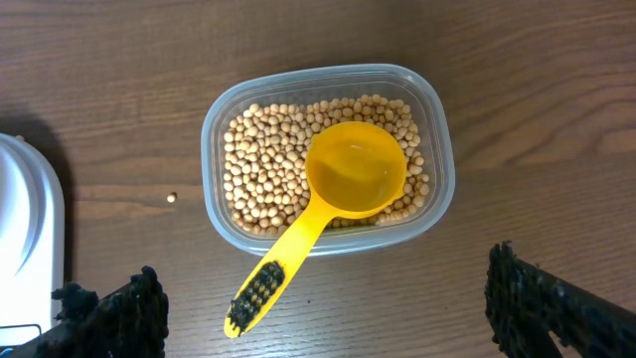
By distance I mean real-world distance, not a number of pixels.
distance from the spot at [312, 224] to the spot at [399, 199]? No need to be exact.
3 in
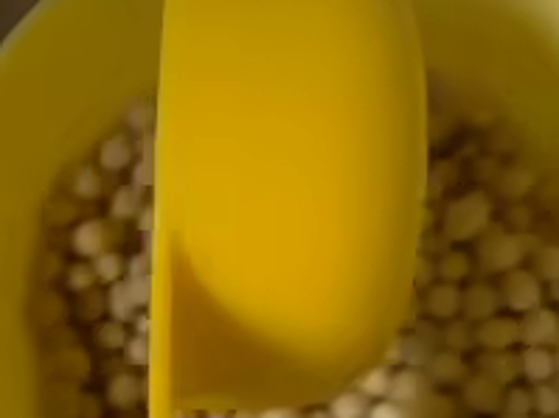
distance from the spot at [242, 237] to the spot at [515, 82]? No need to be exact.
3 in
